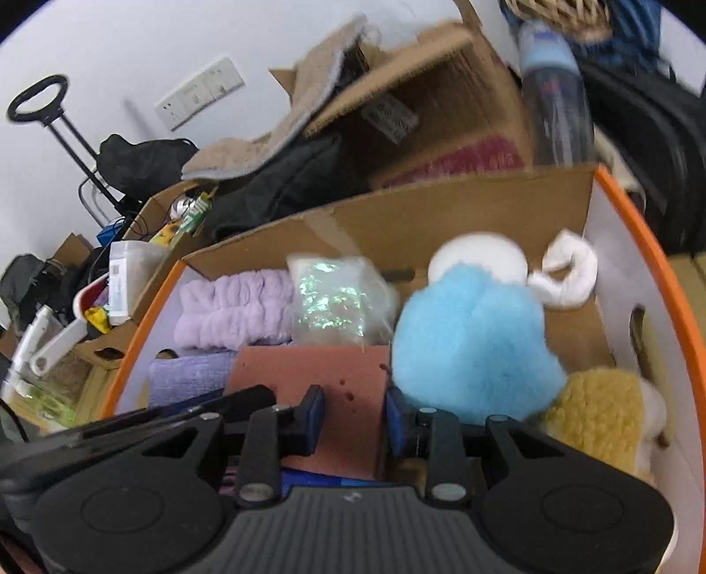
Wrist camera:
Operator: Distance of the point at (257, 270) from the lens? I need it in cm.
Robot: ~25.4 centimetres
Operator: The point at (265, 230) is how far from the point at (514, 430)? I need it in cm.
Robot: ~20.4 centimetres
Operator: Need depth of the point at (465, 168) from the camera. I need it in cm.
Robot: ~30.0 centimetres
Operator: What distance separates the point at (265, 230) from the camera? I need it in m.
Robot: ~0.225 metres
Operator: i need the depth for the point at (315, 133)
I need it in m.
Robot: ~0.254 metres
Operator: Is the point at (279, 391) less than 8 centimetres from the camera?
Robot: no
